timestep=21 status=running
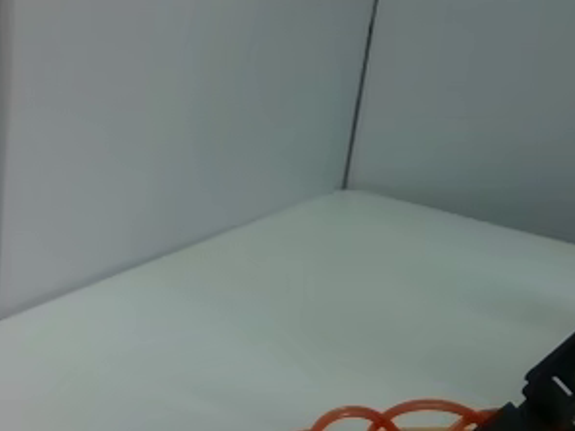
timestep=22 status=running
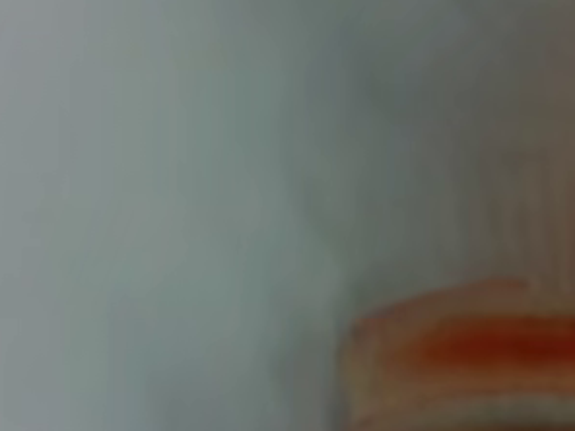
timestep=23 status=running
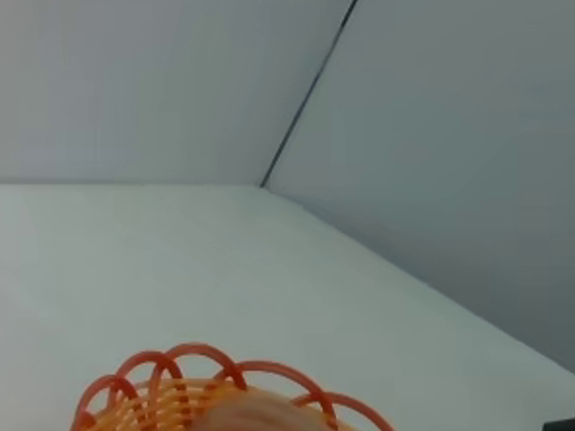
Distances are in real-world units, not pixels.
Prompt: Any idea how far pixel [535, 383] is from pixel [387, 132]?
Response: Looks like 217 millimeters.

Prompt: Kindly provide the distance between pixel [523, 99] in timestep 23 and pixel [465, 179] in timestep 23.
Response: Roughly 67 millimeters in a straight line.

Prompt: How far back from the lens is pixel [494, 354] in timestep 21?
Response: 618 millimeters, roughly.

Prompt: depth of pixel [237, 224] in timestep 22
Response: Its depth is about 224 millimeters.

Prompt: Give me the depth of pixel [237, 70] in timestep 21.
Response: I'd estimate 705 millimeters.

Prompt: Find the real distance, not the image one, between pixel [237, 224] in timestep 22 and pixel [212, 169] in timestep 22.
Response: Estimated: 12 millimeters.

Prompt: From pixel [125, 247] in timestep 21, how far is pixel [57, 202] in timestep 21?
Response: ~76 millimeters

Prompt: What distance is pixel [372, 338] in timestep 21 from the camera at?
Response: Estimated at 616 millimeters.

